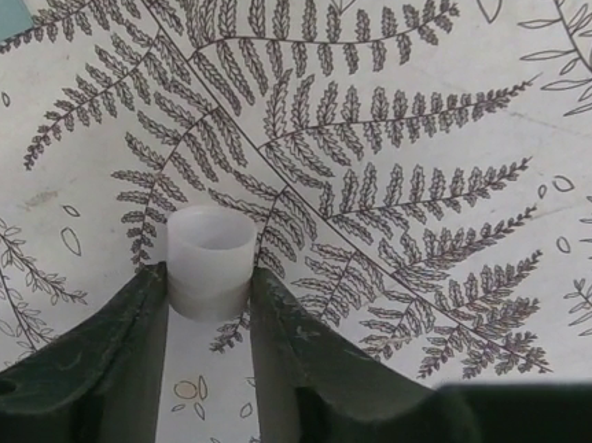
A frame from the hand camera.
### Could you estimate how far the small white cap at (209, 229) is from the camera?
14 cm

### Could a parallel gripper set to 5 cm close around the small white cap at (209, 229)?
yes

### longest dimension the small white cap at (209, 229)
3 cm

